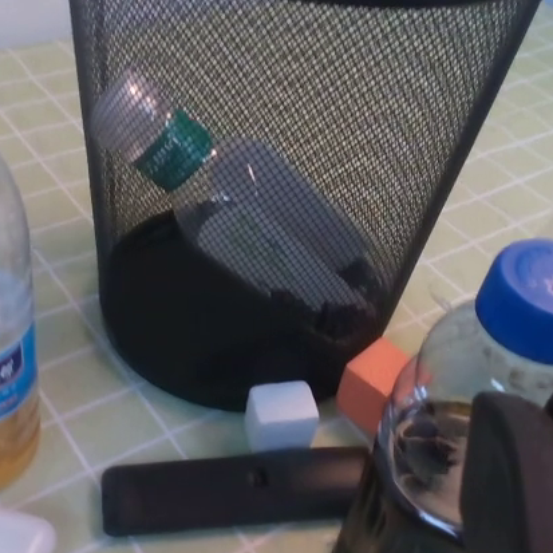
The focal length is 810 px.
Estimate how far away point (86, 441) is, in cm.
43.2
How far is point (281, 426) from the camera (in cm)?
41.5
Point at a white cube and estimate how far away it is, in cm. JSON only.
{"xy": [280, 418], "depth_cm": 41.5}
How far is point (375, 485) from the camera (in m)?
0.316
